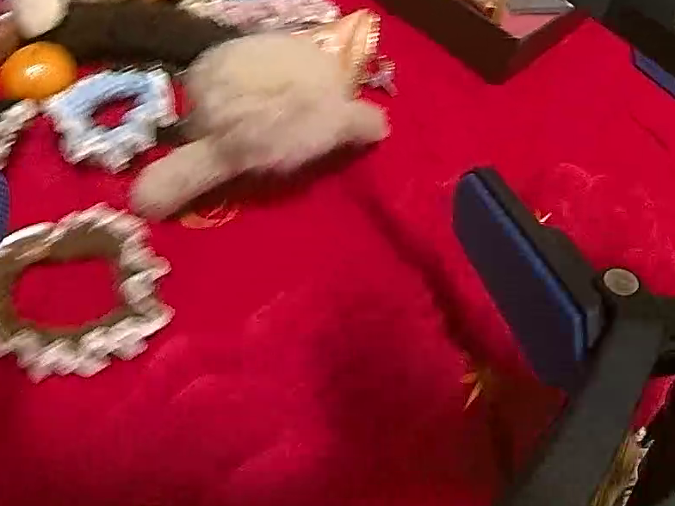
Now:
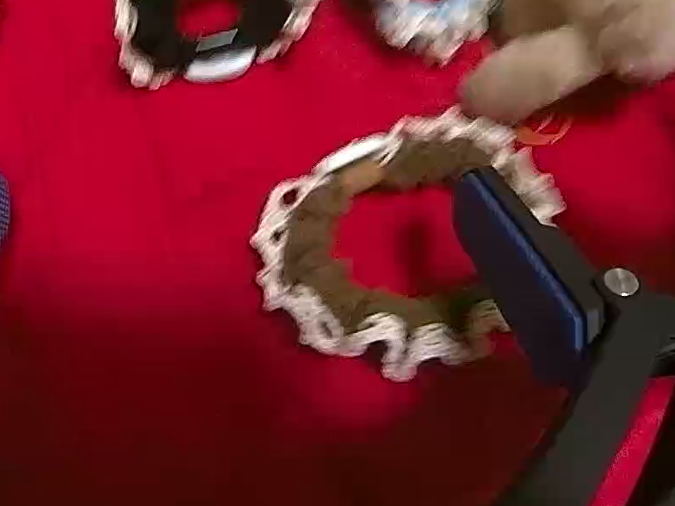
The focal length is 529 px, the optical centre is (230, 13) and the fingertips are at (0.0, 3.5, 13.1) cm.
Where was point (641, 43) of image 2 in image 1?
[256, 145]
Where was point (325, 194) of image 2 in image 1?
[3, 263]
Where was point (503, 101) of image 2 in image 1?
[151, 198]
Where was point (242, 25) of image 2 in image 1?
out of view
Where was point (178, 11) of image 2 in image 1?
out of view
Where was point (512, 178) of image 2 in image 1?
[122, 254]
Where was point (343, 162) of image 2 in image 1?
[8, 243]
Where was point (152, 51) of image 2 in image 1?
out of view
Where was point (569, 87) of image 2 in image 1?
[204, 183]
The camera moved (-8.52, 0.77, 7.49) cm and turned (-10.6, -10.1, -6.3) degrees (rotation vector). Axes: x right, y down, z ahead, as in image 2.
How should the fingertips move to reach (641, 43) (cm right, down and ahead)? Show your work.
In image 1: (256, 145)
Lens distortion: too large to triangulate
Depth ≈ 12.6 cm
Right of the camera ≈ 12.6 cm
Down from the camera ≈ 0.9 cm
Offset = (right, down, depth) − fingertips = (12.6, 0.9, 12.6) − (0.0, 3.5, 13.1) = (12.6, -2.6, -0.5) cm
Between the fingers? no
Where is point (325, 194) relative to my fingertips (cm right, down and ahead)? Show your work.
In image 1: (3, 263)
Lens distortion: too large to triangulate
Depth ≈ 12.3 cm
Right of the camera ≈ 2.3 cm
Down from the camera ≈ 4.5 cm
Offset = (right, down, depth) − fingertips = (2.3, 4.5, 12.3) − (0.0, 3.5, 13.1) = (2.3, 1.0, -0.8) cm
Between the fingers? maybe
